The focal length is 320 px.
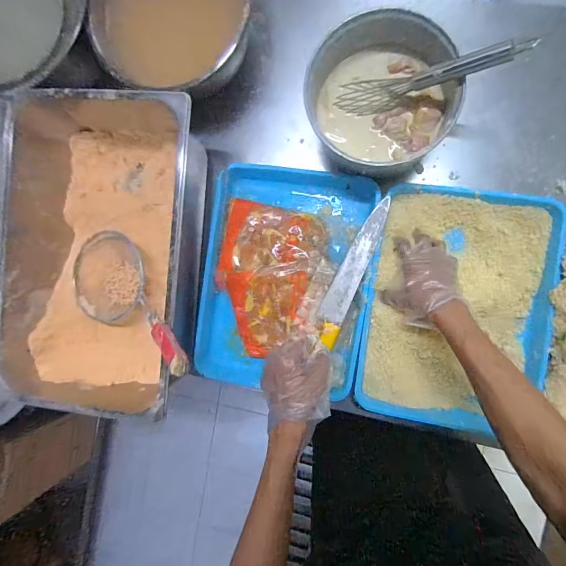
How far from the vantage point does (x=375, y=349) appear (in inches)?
22.57

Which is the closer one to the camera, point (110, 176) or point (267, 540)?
point (267, 540)

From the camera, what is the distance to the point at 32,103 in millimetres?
589

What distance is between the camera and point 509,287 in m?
0.545

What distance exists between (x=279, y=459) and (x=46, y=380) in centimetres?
47.9

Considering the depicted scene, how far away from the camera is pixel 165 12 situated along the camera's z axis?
563mm

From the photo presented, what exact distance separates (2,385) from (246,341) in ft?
1.364

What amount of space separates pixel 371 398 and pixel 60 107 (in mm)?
767

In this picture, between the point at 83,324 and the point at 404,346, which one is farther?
the point at 83,324

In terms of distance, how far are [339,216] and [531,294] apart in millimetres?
366

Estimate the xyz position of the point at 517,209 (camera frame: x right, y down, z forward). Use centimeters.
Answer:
(40.4, -12.5, 52.5)

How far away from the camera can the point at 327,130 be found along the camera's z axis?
22.54 inches

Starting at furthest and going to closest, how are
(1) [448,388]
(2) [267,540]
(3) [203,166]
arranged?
(3) [203,166]
(1) [448,388]
(2) [267,540]

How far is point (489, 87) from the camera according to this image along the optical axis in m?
0.777

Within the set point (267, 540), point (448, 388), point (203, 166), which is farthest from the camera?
point (203, 166)

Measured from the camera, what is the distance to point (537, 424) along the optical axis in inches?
13.46

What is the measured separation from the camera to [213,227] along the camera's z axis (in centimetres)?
63.6

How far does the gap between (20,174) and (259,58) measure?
48.1 centimetres

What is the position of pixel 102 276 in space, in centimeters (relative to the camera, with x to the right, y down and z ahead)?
(-36.6, -1.3, 69.8)

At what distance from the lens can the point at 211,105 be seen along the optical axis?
2.073 ft

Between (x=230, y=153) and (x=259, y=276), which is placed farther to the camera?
(x=230, y=153)

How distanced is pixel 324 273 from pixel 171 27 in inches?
19.71

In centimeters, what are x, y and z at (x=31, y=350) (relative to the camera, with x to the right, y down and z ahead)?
(-45.4, 12.3, 63.1)
